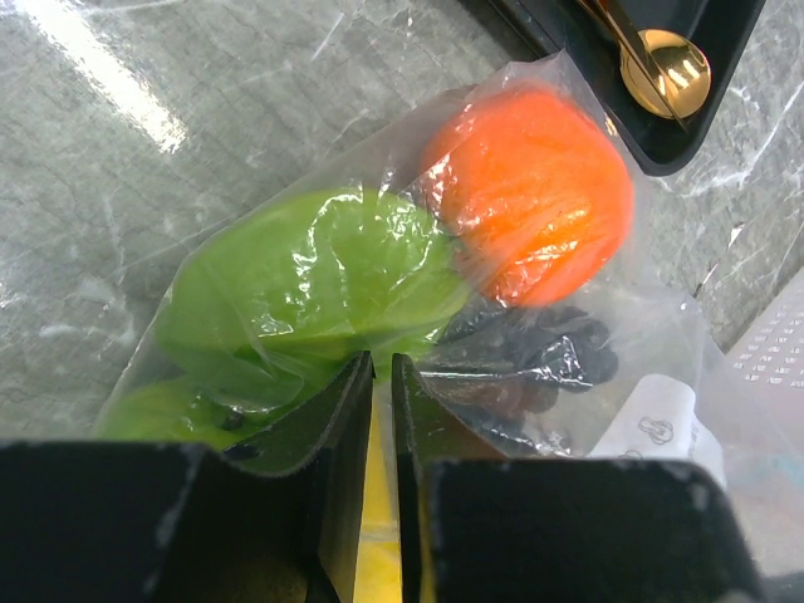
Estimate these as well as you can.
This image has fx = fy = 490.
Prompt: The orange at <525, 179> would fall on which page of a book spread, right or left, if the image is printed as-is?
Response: right

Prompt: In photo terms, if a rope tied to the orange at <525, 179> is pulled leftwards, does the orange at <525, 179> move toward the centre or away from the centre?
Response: toward the centre

